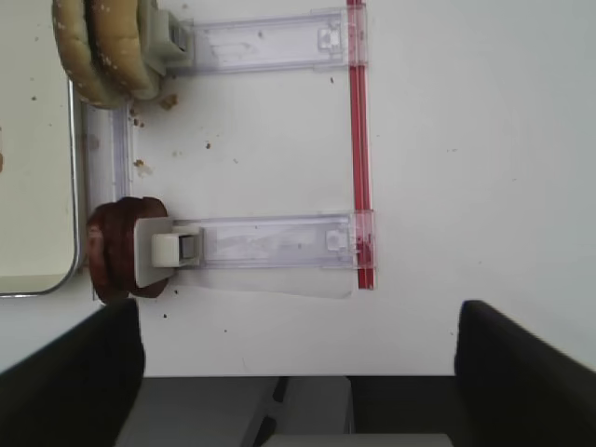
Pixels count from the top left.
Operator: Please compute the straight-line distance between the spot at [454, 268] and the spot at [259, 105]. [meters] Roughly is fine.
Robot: 0.17 m
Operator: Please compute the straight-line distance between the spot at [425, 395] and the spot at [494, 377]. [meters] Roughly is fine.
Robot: 0.23 m
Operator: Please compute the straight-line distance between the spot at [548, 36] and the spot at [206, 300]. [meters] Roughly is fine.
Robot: 0.28 m
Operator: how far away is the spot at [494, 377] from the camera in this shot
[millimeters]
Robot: 99 mm
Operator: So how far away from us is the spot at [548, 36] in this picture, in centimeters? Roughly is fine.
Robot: 29 cm
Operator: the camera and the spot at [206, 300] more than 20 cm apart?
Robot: yes
